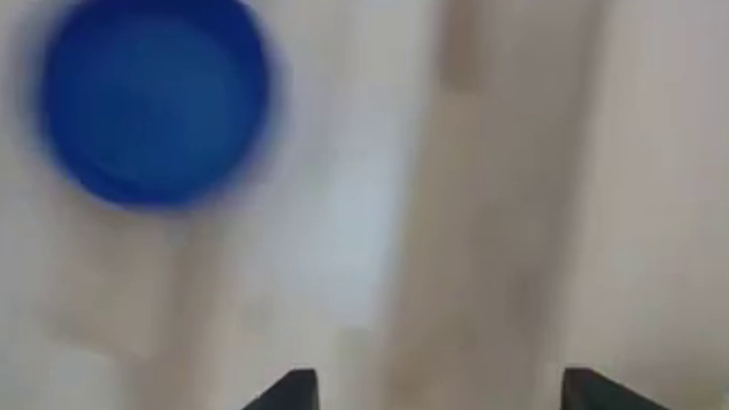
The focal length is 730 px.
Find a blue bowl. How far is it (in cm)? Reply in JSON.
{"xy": [155, 75], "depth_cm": 38.1}
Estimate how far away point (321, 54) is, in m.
0.41
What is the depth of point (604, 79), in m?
0.28
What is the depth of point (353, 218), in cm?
41.0
